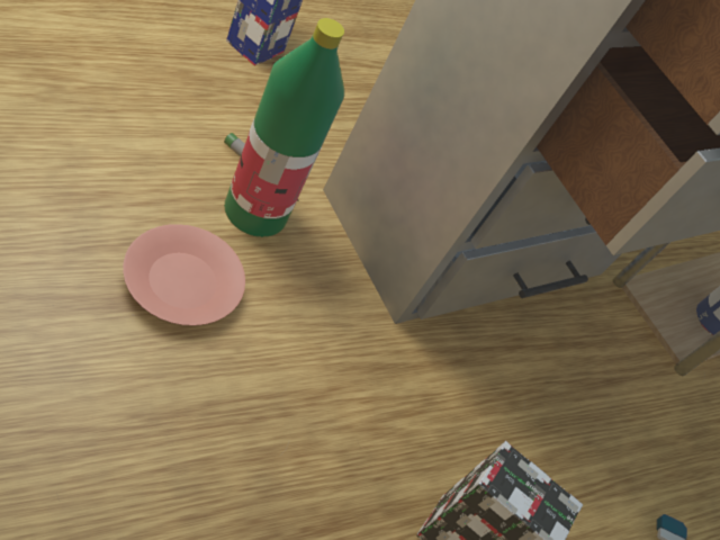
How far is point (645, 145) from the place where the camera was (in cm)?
74.1

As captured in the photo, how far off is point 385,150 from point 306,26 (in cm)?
45.8

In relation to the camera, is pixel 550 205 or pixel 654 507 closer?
pixel 550 205

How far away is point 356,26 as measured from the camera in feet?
4.704

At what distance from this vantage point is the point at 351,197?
3.648ft

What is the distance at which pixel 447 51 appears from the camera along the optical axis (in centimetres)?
89.8

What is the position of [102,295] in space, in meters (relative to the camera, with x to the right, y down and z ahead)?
(-0.298, 0.029, 0.946)

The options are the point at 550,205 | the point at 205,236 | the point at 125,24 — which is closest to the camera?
the point at 550,205

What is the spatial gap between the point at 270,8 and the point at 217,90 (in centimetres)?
14.2

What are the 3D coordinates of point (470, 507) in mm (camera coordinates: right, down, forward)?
(111, 238, 827)

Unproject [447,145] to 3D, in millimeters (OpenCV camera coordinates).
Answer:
(97, -139, 926)

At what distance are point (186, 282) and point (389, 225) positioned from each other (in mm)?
264

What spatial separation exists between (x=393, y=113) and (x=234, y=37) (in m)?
0.397

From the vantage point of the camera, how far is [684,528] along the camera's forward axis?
1.036m

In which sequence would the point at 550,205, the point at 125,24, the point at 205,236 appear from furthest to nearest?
the point at 125,24, the point at 205,236, the point at 550,205

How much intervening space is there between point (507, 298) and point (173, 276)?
1.557 ft

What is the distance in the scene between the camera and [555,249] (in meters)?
1.072

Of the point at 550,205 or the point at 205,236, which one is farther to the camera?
the point at 205,236

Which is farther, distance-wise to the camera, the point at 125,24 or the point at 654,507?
the point at 125,24

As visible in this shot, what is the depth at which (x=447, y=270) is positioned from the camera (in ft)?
3.315

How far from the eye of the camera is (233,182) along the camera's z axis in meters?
1.049

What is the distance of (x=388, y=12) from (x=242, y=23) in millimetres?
350

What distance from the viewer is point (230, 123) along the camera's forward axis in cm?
118.5
